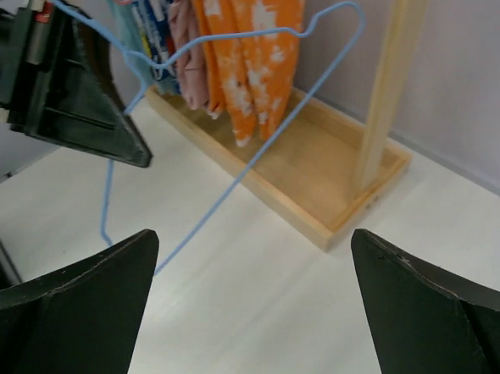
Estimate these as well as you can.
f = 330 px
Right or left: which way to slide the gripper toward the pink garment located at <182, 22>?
Left.

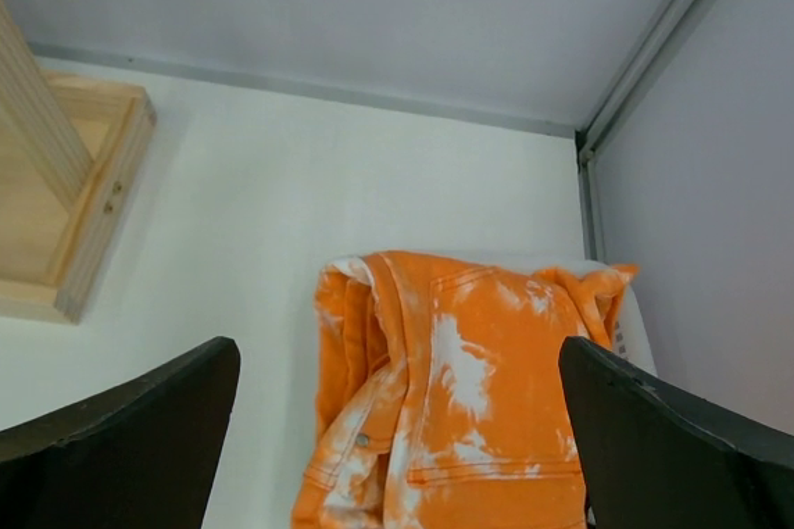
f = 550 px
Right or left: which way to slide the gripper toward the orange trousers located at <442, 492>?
Right.

